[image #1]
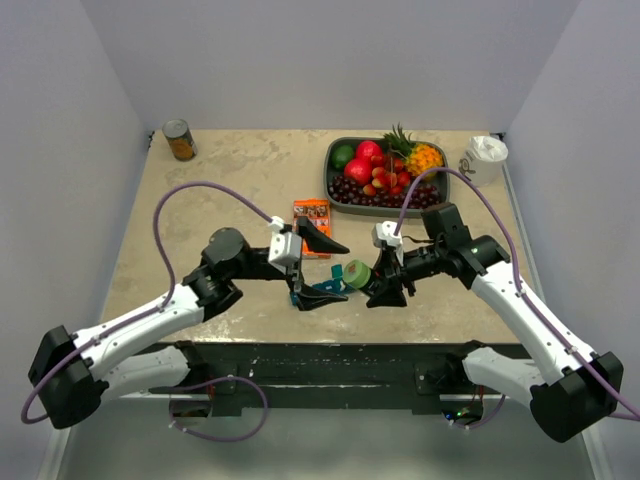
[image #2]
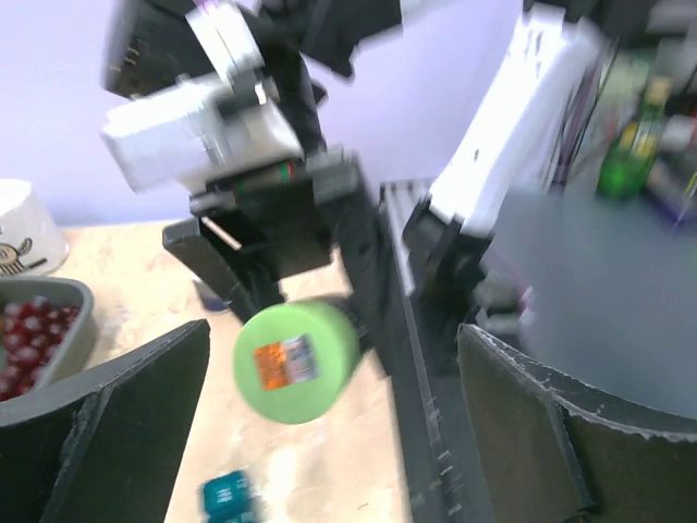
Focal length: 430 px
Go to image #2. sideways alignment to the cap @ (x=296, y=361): left by 0.6 inches
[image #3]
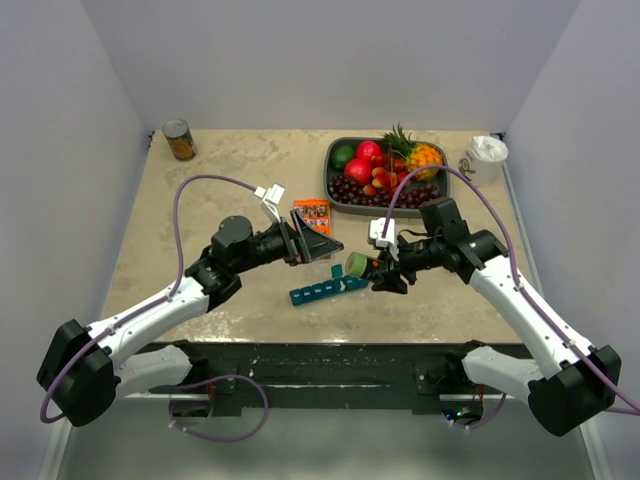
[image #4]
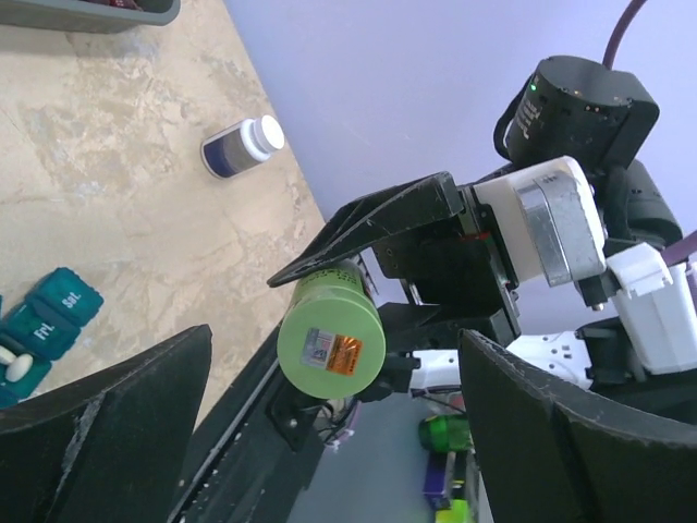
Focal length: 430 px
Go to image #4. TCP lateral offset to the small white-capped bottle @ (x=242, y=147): left by 4.5 inches
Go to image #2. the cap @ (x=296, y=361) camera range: 6.9 inches
